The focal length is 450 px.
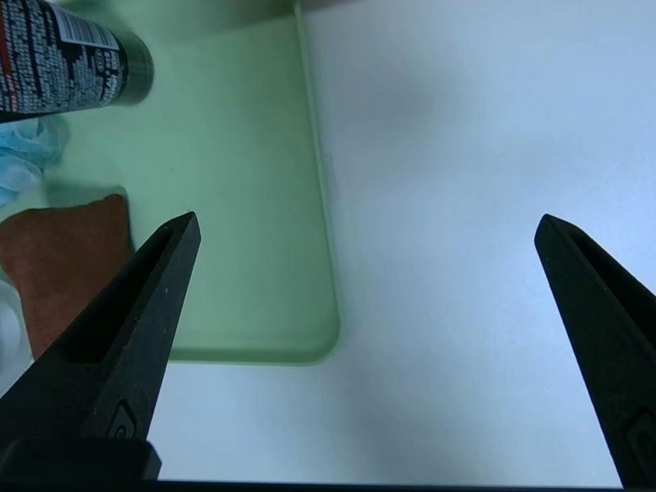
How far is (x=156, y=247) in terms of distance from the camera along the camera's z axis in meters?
0.109

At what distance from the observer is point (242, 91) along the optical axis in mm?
294

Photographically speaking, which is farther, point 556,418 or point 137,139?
point 137,139

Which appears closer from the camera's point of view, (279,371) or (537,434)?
(537,434)

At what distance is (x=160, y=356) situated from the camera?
3.90 inches

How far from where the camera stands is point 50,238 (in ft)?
0.973

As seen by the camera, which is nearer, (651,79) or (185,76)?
(651,79)

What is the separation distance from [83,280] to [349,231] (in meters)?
0.187

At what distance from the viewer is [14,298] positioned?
15.29 inches

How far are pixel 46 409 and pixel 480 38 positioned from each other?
26.6cm

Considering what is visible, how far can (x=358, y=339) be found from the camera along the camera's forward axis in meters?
0.309

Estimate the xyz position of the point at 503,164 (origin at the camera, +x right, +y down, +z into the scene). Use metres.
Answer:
(0.102, -0.048, 0.260)

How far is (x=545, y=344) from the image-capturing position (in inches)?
10.78

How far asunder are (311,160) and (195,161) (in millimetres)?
86

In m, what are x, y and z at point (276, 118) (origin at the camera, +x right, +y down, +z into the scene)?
(-0.034, -0.083, 0.291)

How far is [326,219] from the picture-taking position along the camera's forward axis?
293 millimetres

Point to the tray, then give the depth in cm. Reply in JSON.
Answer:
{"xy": [242, 206], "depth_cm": 31.1}

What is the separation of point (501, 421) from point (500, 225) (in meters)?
0.132
